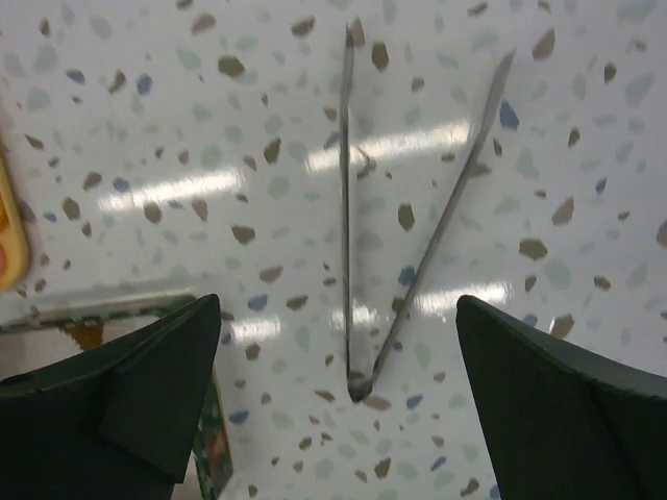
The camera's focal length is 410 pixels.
**Question:** How far should the end effector advance along its axis to be level with the yellow tray seen at [13, 239] in metres?
**Answer:** 0.148 m

**Question:** need to line the fingers up with the yellow tray seen at [13, 239], which way, left or right?
**Answer:** left

